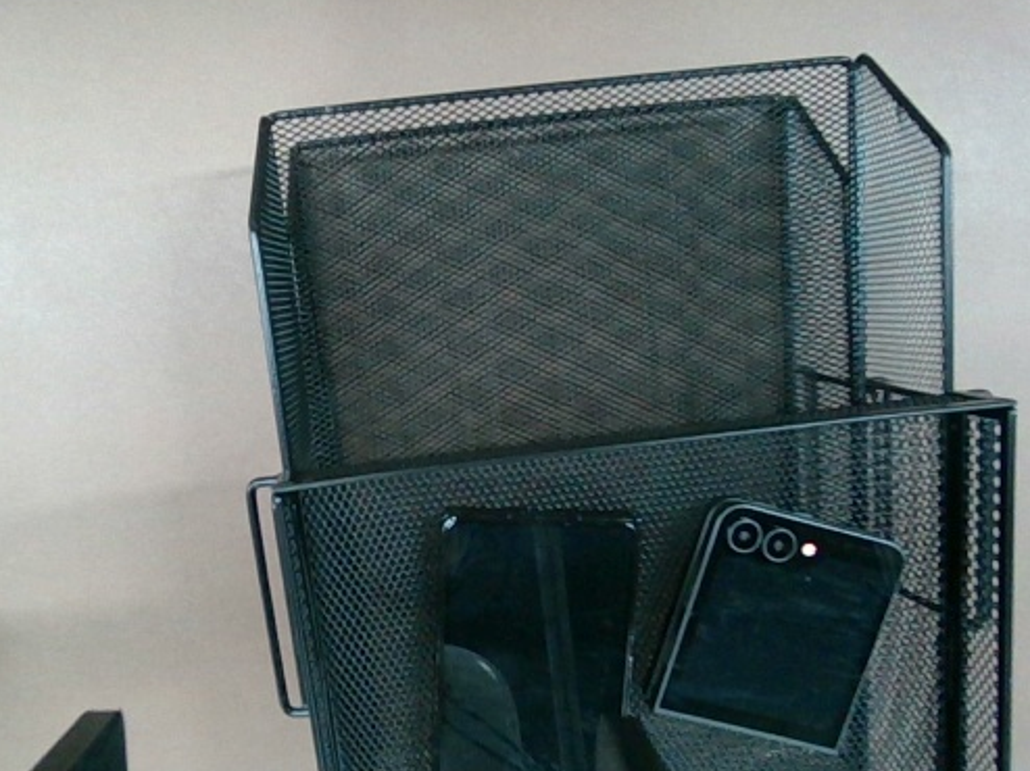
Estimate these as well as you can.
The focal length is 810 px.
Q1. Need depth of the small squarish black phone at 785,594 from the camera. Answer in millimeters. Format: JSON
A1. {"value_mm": 282}

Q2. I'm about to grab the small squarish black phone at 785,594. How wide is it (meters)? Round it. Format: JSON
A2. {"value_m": 0.07}

